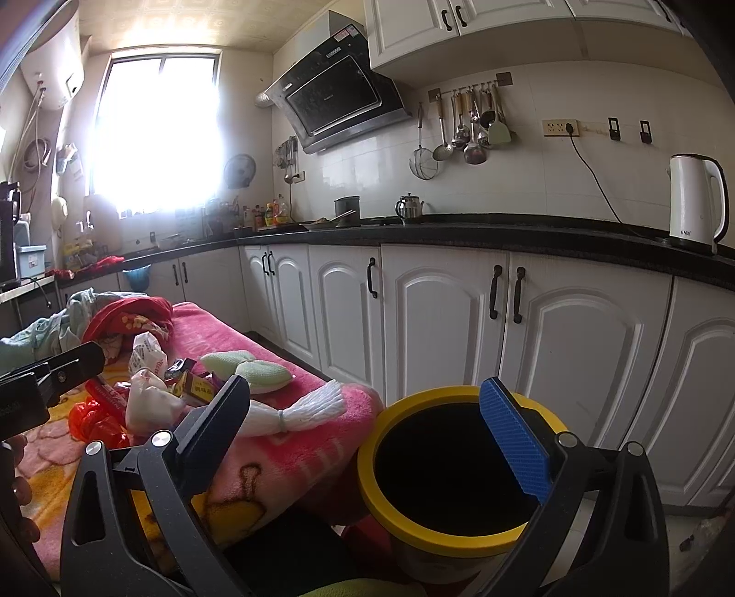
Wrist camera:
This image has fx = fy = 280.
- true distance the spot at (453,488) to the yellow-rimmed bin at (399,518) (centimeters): 27.6
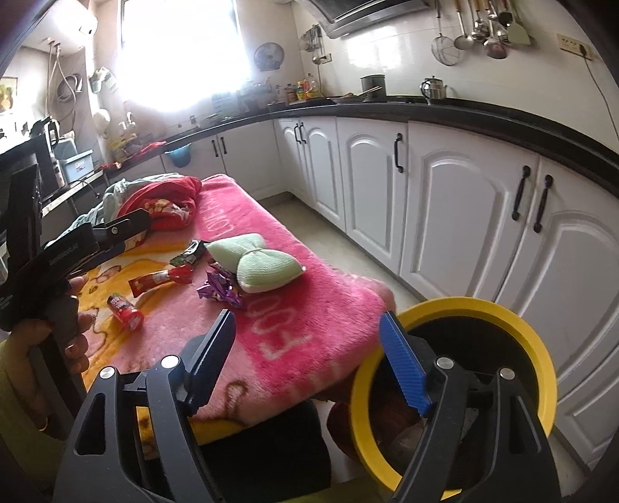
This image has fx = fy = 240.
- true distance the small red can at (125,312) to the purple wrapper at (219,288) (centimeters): 14.9
